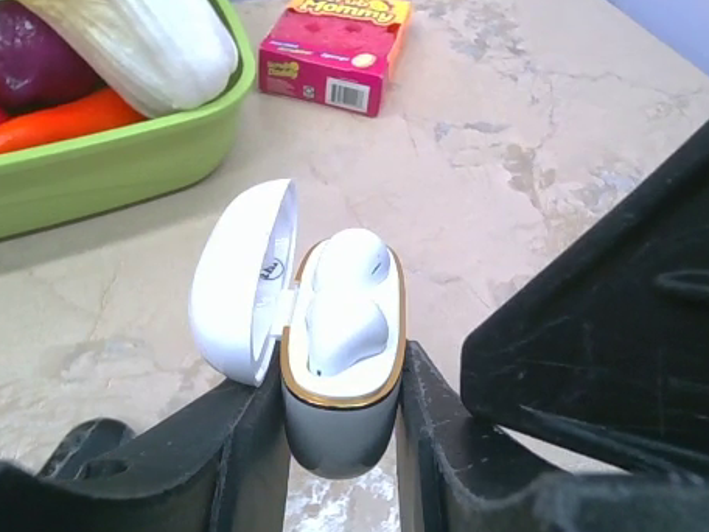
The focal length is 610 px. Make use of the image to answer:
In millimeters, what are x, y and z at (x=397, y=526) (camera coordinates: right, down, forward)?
(22, 131, 304)

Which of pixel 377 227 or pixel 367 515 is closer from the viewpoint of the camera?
pixel 367 515

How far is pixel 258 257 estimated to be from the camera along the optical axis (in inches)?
4.17

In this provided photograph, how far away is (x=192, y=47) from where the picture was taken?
0.35 meters

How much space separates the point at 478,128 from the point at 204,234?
251mm

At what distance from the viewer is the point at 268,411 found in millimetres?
102

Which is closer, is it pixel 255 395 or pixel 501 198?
pixel 255 395

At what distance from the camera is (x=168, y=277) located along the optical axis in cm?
38.7

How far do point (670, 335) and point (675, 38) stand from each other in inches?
29.72

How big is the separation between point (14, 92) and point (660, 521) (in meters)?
0.41

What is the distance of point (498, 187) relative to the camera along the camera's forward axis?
1.545 ft

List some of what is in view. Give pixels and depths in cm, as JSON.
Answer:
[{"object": "white bud", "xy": [344, 299], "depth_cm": 11.4}]

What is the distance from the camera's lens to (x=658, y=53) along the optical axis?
633 mm

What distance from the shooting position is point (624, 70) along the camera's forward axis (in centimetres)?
60.2

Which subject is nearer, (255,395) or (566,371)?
(566,371)

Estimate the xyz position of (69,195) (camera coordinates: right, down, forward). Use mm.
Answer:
(-176, -44, 378)

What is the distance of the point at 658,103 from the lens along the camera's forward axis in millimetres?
572

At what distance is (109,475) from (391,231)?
367mm
